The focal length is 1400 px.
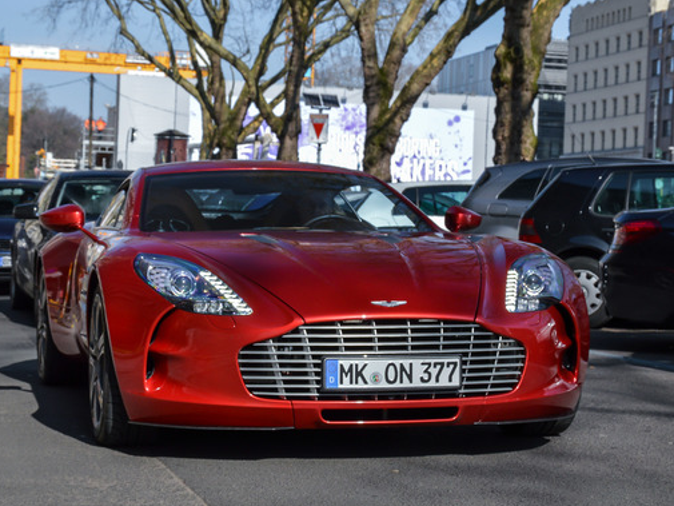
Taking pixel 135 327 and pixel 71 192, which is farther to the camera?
pixel 71 192

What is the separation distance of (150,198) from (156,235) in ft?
1.94

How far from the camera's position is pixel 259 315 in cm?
535

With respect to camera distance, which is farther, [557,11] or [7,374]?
[557,11]

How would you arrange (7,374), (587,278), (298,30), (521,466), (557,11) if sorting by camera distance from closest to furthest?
1. (521,466)
2. (7,374)
3. (587,278)
4. (557,11)
5. (298,30)

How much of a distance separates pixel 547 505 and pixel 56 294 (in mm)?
3814

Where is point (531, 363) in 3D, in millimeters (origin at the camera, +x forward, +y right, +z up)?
(5598, 780, -443)

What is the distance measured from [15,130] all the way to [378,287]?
74.2 m

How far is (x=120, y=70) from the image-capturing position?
69551 mm

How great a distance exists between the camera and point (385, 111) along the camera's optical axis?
2539cm

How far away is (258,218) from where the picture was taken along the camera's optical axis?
675 centimetres

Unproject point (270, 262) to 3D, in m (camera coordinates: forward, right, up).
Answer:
(5.67, -0.27, -0.04)

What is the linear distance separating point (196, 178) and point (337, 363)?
2.03 meters

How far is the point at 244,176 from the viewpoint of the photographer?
7033mm

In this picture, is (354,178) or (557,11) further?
(557,11)

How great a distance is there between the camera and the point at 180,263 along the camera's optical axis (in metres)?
5.64

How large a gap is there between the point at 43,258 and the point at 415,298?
3.69 meters

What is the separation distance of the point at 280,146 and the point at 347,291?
2627 centimetres

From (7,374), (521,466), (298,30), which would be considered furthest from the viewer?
(298,30)

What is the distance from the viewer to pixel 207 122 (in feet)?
141

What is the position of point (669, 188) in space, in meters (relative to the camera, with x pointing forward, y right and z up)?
(12.78, 3.04, 0.59)

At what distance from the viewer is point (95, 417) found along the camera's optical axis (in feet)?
19.8

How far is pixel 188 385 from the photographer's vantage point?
5.40 meters
